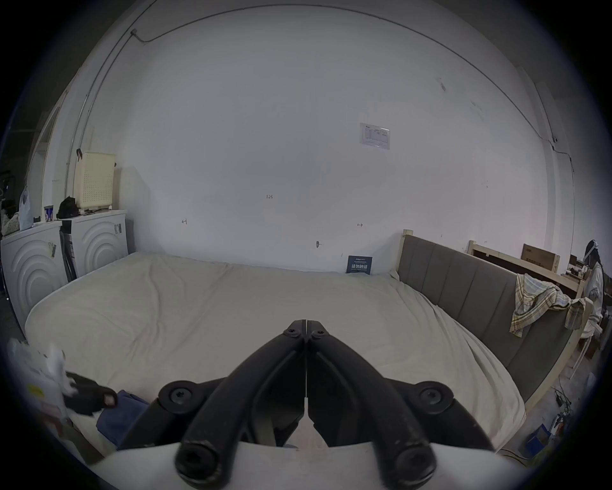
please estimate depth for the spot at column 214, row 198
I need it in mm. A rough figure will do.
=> 1110
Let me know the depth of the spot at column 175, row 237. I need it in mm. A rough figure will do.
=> 1152
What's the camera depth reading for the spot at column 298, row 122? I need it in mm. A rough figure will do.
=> 1025
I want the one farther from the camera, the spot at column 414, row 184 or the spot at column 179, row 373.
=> spot at column 414, row 184
